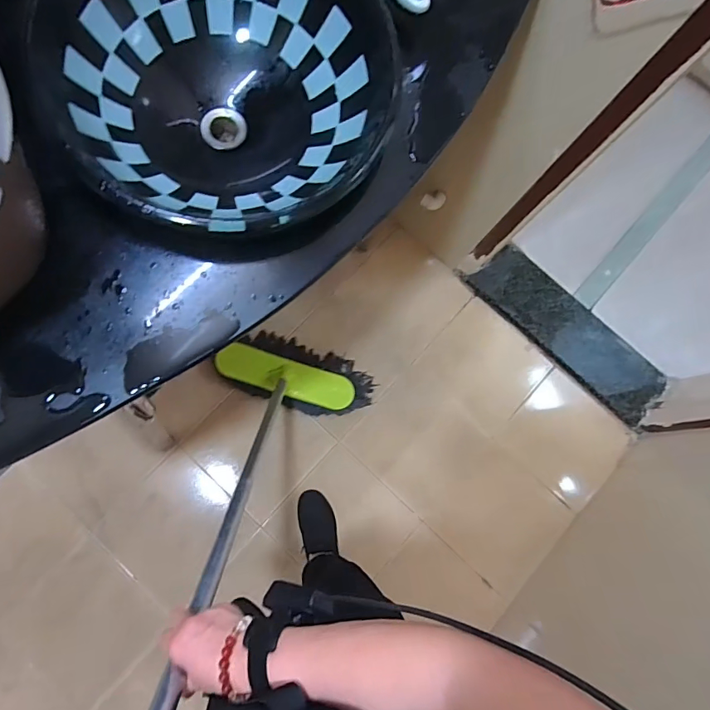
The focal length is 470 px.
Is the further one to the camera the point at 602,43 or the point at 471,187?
the point at 471,187

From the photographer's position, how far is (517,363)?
1.373 metres

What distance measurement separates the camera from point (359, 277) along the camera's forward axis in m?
1.378

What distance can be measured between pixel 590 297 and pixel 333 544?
3.437 ft

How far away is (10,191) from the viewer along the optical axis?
0.441 meters

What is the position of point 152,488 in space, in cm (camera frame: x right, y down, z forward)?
(-53.7, 35.3, 116.5)

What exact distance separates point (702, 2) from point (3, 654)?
170.5cm

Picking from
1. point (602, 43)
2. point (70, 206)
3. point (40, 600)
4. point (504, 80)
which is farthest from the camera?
point (40, 600)

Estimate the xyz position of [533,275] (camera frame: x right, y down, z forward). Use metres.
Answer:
(0.485, -0.214, 1.414)

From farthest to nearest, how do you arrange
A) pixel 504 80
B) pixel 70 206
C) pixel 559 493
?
pixel 559 493 → pixel 504 80 → pixel 70 206

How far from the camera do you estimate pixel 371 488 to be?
3.943 feet

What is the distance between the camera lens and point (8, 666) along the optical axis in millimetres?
969

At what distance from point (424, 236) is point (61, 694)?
4.733 feet

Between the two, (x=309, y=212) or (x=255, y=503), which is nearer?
(x=309, y=212)

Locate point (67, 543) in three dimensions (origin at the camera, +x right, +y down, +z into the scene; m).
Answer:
(-0.720, 0.474, 1.072)

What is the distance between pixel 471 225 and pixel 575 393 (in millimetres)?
537

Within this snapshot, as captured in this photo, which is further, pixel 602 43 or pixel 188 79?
pixel 602 43

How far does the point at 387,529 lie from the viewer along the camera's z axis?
3.836ft

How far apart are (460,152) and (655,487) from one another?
0.931m

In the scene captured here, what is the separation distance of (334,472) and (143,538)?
0.525m

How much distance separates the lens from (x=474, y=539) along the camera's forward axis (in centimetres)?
135.3

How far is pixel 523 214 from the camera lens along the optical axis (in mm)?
1124

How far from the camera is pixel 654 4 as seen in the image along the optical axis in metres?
0.693
